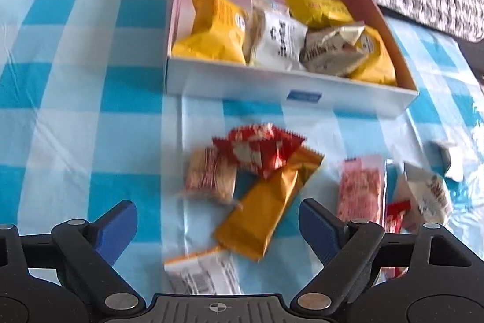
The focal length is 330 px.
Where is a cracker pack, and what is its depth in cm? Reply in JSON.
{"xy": [212, 179], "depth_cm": 23.5}
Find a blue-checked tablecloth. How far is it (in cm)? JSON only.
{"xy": [12, 95], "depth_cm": 26.0}
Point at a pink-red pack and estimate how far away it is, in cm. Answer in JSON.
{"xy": [360, 192], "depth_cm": 22.7}
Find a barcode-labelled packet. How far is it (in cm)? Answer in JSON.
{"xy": [203, 271], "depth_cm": 20.9}
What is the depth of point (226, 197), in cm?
23.1
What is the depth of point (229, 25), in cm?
27.9
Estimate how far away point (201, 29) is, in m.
0.270
